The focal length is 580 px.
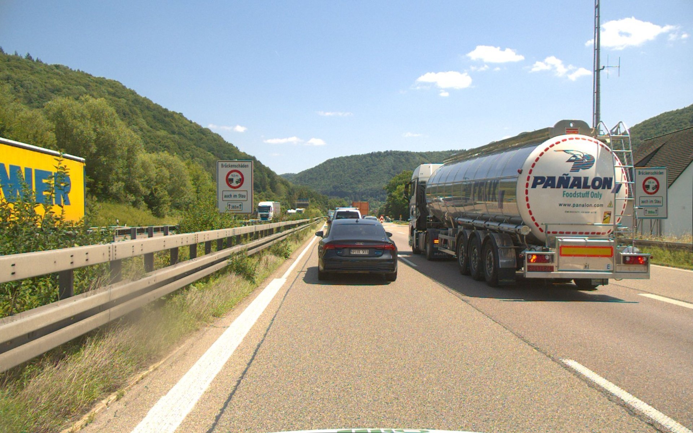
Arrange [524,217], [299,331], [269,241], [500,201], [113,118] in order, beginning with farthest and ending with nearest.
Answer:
1. [113,118]
2. [269,241]
3. [500,201]
4. [524,217]
5. [299,331]

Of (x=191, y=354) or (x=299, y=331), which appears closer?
(x=191, y=354)

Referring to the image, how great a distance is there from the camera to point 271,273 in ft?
49.4

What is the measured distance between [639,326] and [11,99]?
58640 millimetres

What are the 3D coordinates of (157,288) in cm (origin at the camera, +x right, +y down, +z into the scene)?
(-250, 92, 748)

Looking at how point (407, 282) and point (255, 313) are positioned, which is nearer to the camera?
point (255, 313)

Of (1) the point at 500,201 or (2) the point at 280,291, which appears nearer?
(2) the point at 280,291

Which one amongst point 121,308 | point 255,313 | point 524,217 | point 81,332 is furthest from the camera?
point 524,217

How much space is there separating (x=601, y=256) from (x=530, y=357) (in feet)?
14.7

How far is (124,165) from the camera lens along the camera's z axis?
7115cm

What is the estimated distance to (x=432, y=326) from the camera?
8.27m

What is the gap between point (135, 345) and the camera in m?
5.60

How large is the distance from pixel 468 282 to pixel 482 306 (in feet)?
12.5

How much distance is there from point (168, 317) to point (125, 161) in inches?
2644

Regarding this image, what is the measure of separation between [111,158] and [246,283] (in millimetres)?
57990

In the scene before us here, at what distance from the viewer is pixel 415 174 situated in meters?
24.5

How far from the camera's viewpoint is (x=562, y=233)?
11095mm

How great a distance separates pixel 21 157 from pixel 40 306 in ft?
57.2

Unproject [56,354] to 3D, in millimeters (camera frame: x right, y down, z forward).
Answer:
(-2439, 1116, 4805)

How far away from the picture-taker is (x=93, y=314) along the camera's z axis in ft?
17.9

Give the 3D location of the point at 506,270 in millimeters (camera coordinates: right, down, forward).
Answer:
(3248, 1147, 12266)

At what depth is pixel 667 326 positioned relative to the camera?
8.43m

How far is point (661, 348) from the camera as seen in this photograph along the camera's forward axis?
695 cm
